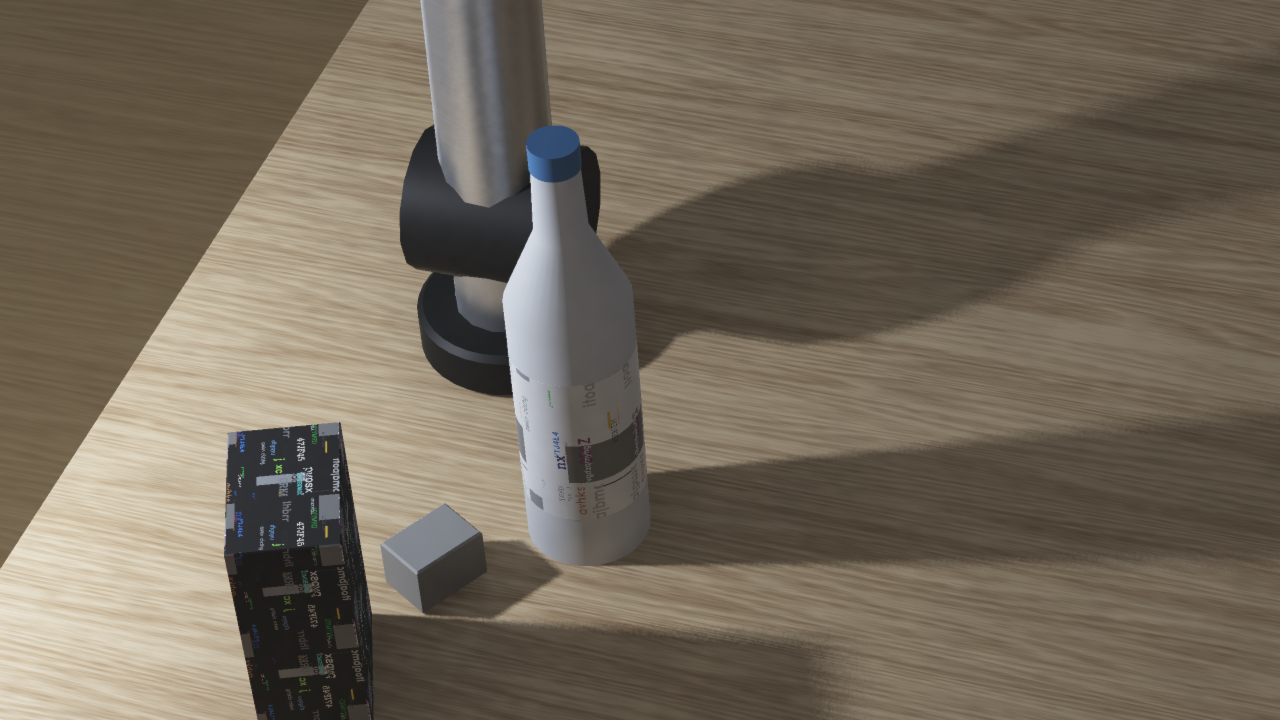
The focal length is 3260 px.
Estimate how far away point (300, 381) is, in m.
2.132
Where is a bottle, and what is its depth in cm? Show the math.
Location: (574, 372)
Endpoints: (508, 352), (636, 338)
Size in pixels = √((636 - 508)² + (352 - 338)²) = 129 px
Real size ≈ 7.5 cm
Distance from the camera = focal length · real size / size in pixels = 3260 · 7.5 / 129 = 189.5 cm
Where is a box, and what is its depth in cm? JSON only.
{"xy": [298, 574], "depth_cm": 180.7}
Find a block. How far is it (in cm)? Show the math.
Location: (433, 557)
Endpoints: (390, 585), (476, 529)
Size in pixels = √((476 - 390)² + (585 - 529)²) = 103 px
Real size ≈ 6.3 cm
Distance from the camera = focal length · real size / size in pixels = 3260 · 6.3 / 103 = 199.4 cm
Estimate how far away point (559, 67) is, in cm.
236.6
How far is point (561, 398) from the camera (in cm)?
190.0
